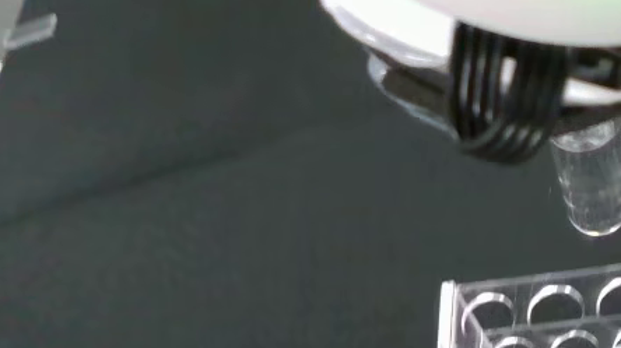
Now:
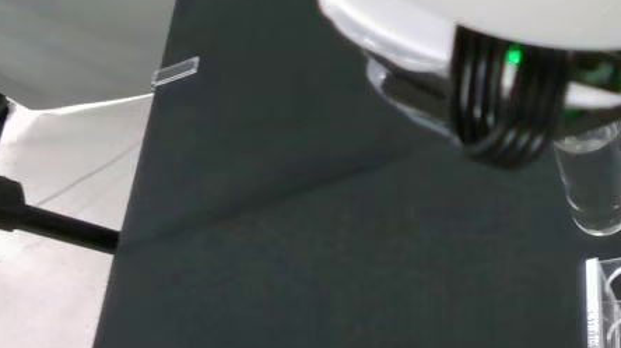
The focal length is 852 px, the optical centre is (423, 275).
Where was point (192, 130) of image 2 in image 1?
[41, 102]
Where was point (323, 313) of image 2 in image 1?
[163, 326]
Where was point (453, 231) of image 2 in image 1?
[319, 234]
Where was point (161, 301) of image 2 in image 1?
out of view
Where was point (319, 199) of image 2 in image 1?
[173, 188]
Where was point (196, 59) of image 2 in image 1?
[53, 18]
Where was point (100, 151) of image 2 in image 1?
hidden
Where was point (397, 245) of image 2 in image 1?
[255, 247]
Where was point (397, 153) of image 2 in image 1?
[265, 138]
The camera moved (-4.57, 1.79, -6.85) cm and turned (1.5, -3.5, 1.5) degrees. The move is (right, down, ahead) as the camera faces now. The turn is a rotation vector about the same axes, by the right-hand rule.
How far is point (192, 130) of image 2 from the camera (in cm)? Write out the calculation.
Match in image 1: (41, 102)
Lens distortion: small
With the camera's turn undone = (41, 102) rotated by (-1.5, 3.5, -1.5) degrees = (100, 138)
Disparity in x = 100 - 192 = -92 px
Pixels from centre = 100 - 423 = -323 px
Depth = (focal length × move right - pixels from centre × move ahead) / disparity = (852 × (-4.57) - (-323) × (-6.85)) / (-92) = (-3893.64 - 2212.55) / (-92) = -6106.19 / (-92) = 66.4 cm
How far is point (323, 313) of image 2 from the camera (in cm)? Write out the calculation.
Match in image 1: (163, 326)
Lens distortion: small
With the camera's turn undone = (163, 326) rotated by (-1.5, 3.5, -1.5) degrees = (220, 353)
Disparity in x = 220 - 323 = -103 px
Pixels from centre = 220 - 423 = -203 px
Depth = (focal length × move right - pixels from centre × move ahead) / disparity = (852 × (-4.57) - (-203) × (-6.85)) / (-103) = (-3893.64 - 1390.55) / (-103) = -5284.19 / (-103) = 51.3 cm
